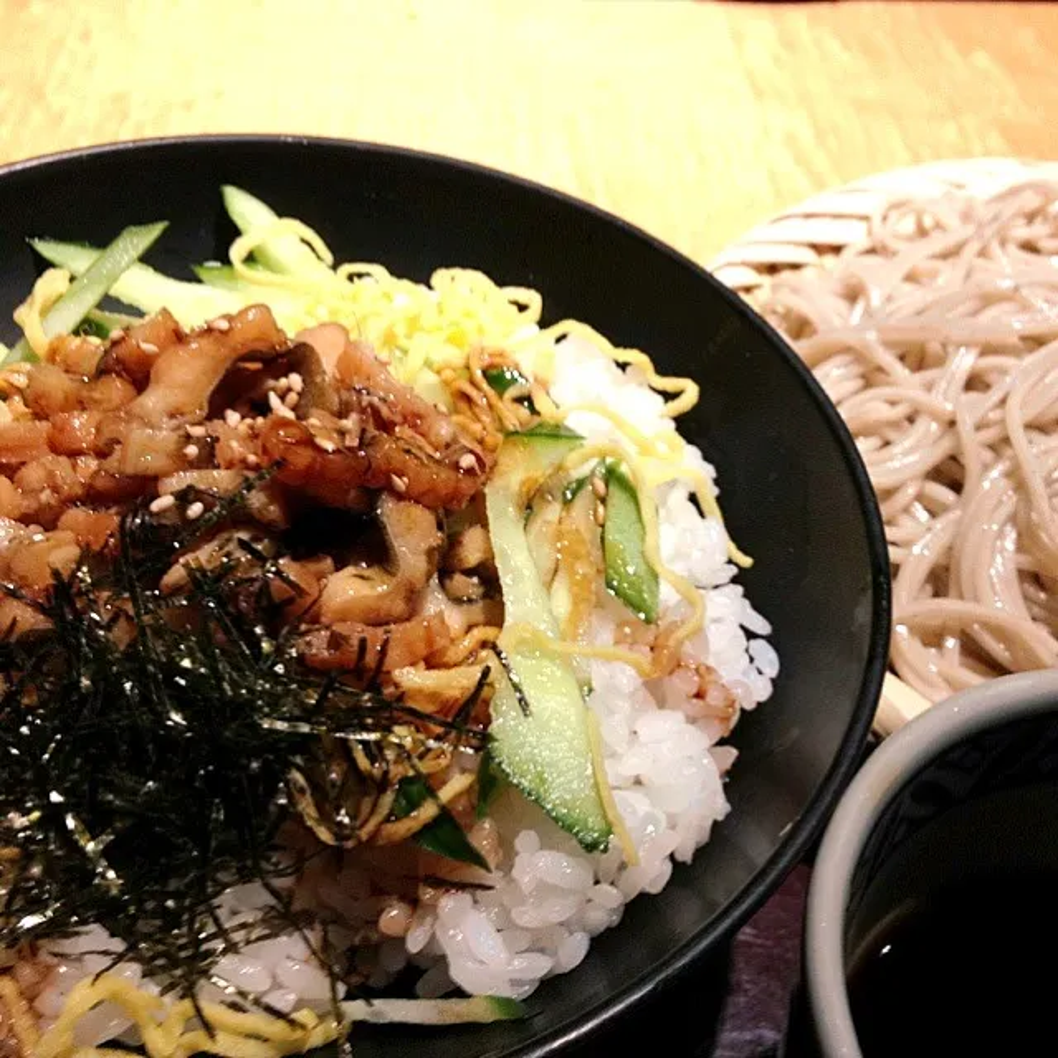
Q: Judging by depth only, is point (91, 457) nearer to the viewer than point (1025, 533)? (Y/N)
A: Y
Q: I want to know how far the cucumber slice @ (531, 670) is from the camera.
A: Approximately 234 mm
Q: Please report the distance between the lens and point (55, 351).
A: Approximately 267 mm
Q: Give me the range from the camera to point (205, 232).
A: Approximately 309 mm
